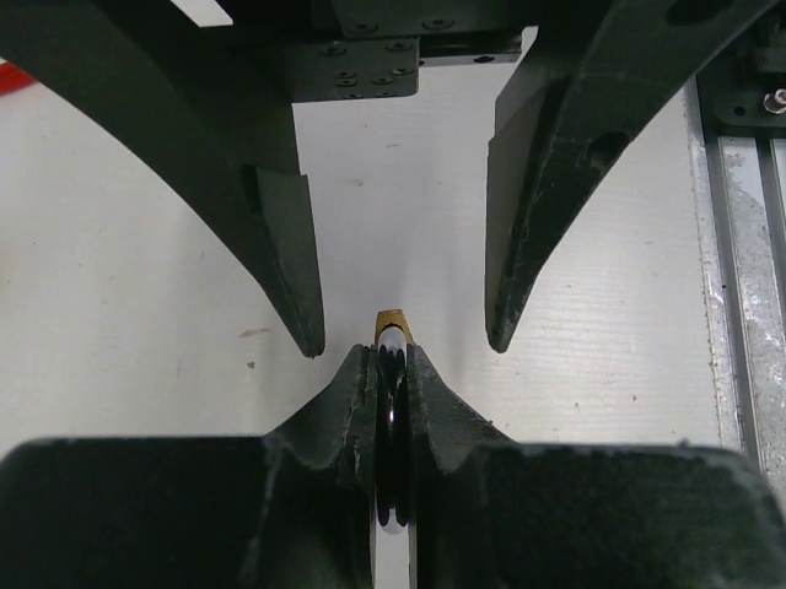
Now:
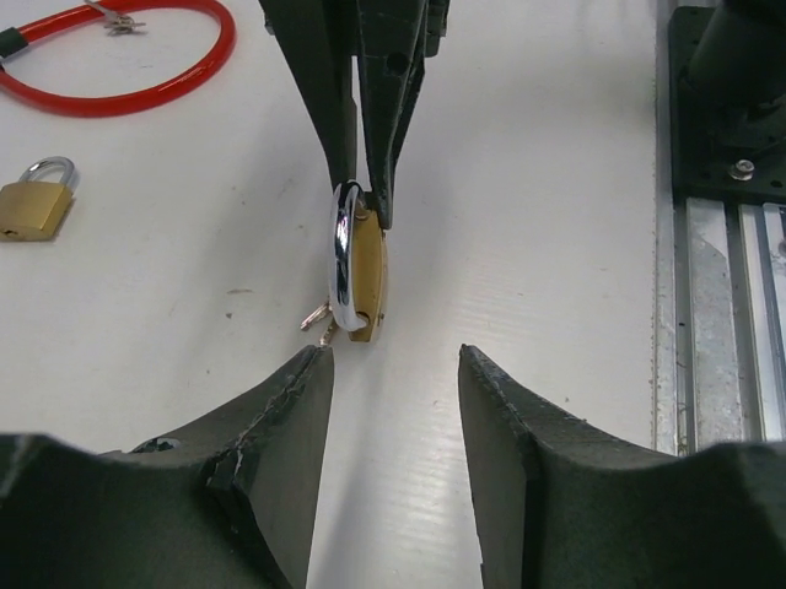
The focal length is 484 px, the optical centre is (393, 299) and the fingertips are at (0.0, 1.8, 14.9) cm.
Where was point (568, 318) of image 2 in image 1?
[620, 307]
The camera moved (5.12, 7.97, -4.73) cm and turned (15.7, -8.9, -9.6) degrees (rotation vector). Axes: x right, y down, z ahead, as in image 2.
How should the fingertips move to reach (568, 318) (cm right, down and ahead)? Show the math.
Match in image 1: (620, 307)
Lens distortion: small
Corrected for the turn = (620, 307) rotated by (-15.7, 8.9, 9.6) degrees = (719, 503)
Shift in y = 503 − 318 = 185 px
Pixels from centre = 503 − 299 = 204 px
Depth = (focal length × move down − pixels from centre × move ahead) / shift = (484 × 7.97 − 204 × (-4.73)) / 185 = (3857.48 − (-964.92)) / 185 = 4822.4 / 185 = 26.1 cm
Right of the camera = (x − centre x) × depth / focal length = (568 − 393) × 26.1 / 484 = 9.4 cm
Down from the camera = (y − centre y) × depth / focal length = (318 − 299) × 26.1 / 484 = 1.0 cm
Offset = (right, down, depth) − fingertips = (9.4, 1.0, 26.1) − (0.0, 1.8, 14.9) = (9.4, -0.8, 11.2) cm
Between the fingers? no
